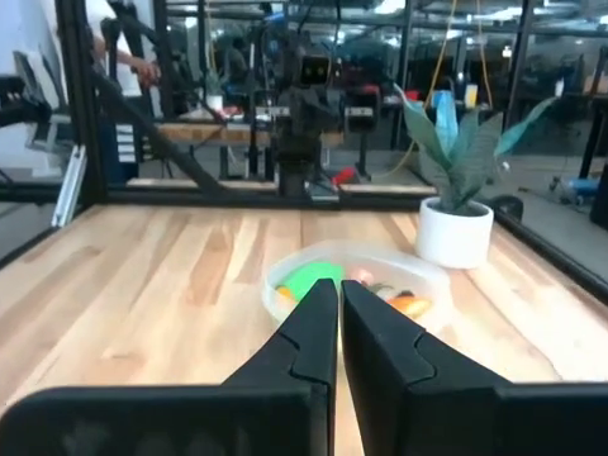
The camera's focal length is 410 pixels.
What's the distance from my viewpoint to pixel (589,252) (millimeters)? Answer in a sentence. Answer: Pixel (589,252) sits about 2620 millimetres away.
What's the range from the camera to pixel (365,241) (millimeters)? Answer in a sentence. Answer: I'd estimate 628 millimetres.
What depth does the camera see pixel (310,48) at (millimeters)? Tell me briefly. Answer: Roughly 577 millimetres.
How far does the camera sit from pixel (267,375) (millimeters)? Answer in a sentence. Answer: That's 61 millimetres.
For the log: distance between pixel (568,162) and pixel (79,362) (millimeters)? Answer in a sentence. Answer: I'd say 4866 millimetres.
